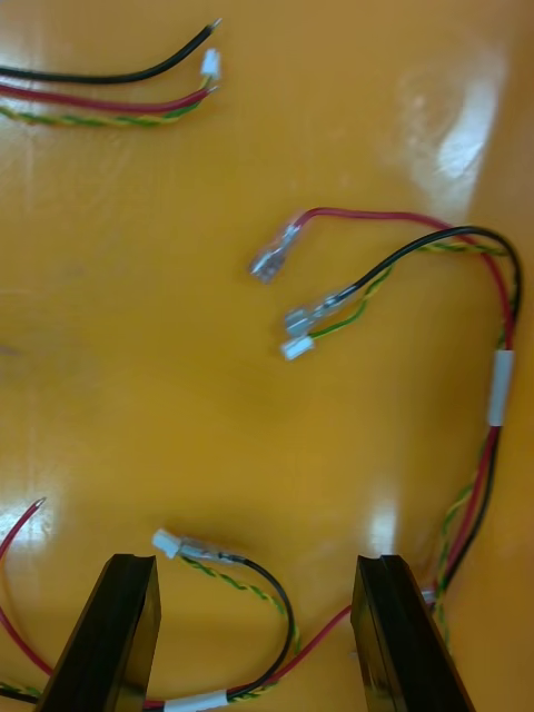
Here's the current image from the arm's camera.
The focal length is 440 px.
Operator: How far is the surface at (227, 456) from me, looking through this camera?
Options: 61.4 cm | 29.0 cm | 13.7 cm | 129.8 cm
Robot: 13.7 cm
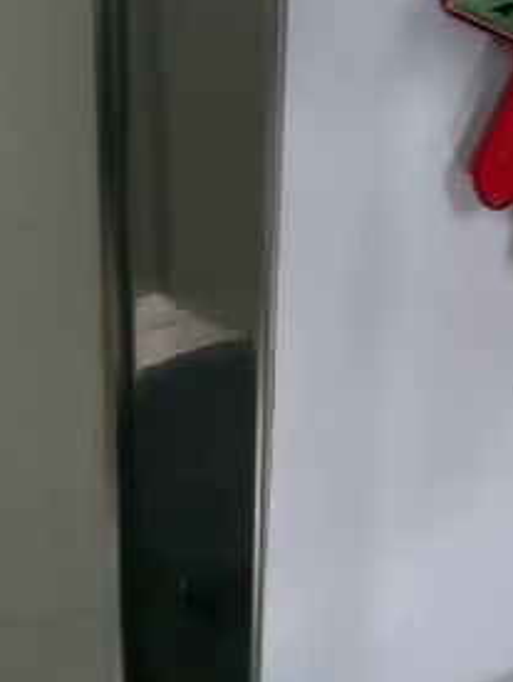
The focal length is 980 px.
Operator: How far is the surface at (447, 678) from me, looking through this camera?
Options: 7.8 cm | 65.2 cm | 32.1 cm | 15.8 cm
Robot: 15.8 cm
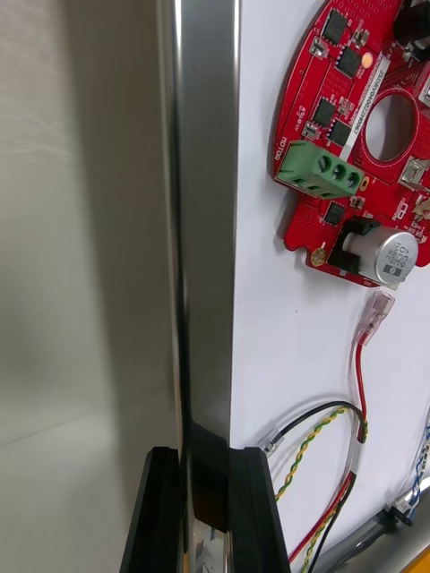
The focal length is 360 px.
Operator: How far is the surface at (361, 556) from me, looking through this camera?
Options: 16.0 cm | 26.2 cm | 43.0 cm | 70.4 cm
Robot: 26.2 cm
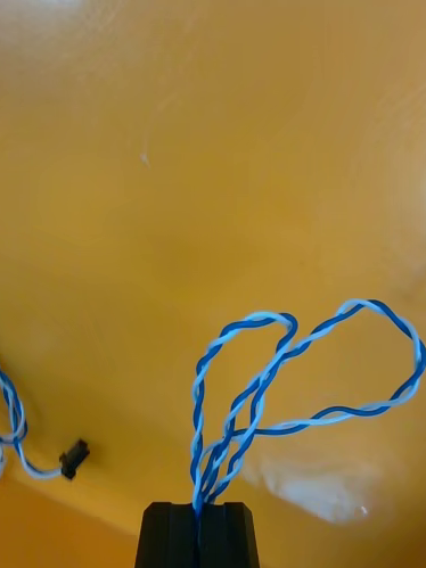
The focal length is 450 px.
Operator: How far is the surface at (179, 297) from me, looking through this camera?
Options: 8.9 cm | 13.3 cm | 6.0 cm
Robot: 13.3 cm
